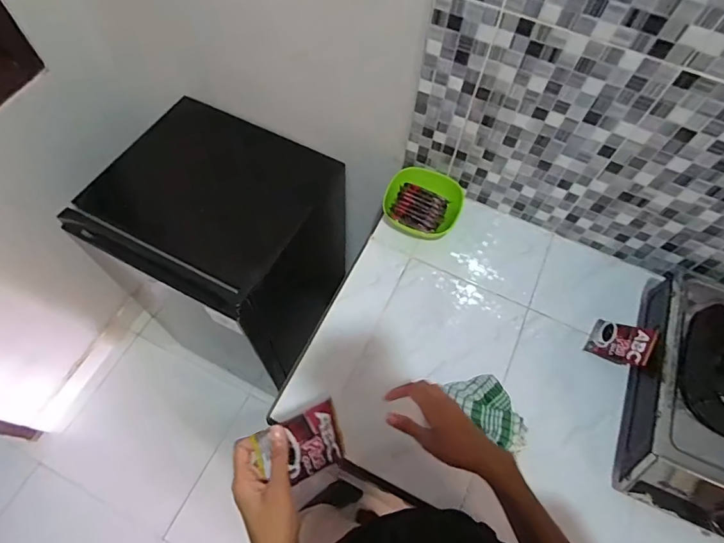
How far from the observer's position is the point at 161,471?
1.432 m

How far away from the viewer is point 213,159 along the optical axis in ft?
3.023

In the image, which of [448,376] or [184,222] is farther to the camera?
[184,222]

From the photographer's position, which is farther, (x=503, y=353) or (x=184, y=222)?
(x=184, y=222)

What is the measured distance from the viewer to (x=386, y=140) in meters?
0.973

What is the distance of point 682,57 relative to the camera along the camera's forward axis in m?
0.558

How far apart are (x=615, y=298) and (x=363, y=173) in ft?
1.967

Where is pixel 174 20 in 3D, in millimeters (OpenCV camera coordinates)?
(-454, -610, 1058)

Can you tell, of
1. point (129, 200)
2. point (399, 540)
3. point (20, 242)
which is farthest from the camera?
point (20, 242)

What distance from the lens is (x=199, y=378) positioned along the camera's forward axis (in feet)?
5.146

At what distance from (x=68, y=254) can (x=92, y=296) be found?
164 millimetres

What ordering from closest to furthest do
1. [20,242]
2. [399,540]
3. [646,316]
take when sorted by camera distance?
[399,540]
[646,316]
[20,242]

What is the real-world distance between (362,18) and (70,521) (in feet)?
5.254

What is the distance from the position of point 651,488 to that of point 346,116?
890 mm

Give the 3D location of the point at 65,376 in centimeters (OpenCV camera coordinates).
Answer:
(-97.9, 34.5, 143.8)

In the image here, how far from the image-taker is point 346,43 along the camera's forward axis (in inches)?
35.19

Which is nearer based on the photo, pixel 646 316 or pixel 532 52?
pixel 532 52

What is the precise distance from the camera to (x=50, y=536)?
1.310m

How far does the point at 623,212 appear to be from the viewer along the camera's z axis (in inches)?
31.18

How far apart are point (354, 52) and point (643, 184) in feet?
1.960

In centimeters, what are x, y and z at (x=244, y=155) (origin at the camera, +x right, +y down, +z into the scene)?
(-25.3, -24.9, 93.9)

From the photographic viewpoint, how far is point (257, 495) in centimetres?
43.6

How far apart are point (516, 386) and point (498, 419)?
11.6 centimetres
